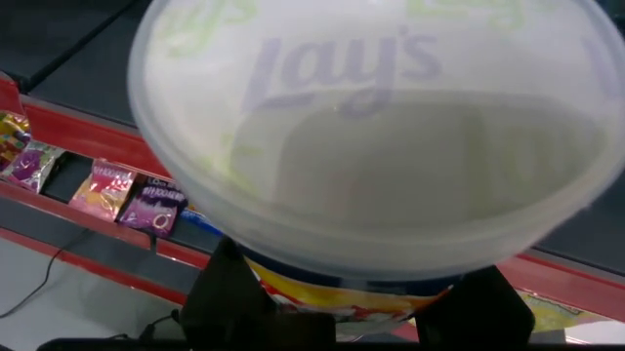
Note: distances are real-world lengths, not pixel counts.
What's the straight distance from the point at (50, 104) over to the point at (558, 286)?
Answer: 51.1 cm
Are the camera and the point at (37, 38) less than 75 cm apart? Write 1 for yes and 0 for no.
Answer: 1
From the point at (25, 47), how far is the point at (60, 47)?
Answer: 3.4 cm
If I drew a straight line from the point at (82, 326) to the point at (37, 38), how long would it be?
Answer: 94.4 cm
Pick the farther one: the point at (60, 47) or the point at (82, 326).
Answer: The point at (82, 326)
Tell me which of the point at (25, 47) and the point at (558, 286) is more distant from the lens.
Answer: The point at (25, 47)
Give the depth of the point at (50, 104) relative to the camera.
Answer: 32.0 cm
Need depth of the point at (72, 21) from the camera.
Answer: 39.7 cm
